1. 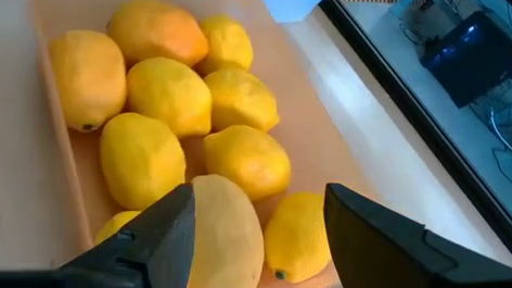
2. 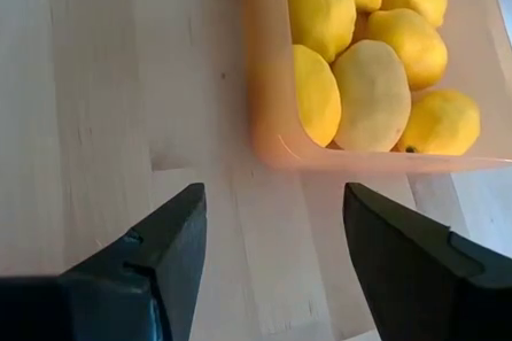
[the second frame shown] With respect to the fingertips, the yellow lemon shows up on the right side of the frame.
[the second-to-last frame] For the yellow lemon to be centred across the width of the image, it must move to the right.
